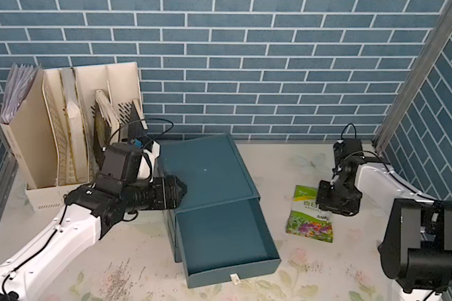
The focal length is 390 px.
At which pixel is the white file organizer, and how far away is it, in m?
(53, 131), 1.041 m
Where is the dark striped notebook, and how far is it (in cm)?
(127, 111), 117.5 cm
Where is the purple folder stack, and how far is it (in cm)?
(21, 78), 95.8 cm
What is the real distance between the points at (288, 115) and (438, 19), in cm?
43.7
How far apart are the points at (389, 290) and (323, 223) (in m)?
0.43
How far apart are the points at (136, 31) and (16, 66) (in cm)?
31.8
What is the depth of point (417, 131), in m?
1.10
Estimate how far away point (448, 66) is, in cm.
97.2
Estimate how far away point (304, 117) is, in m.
1.20
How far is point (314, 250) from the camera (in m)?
1.00
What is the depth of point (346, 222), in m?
1.04
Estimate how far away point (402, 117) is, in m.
1.17
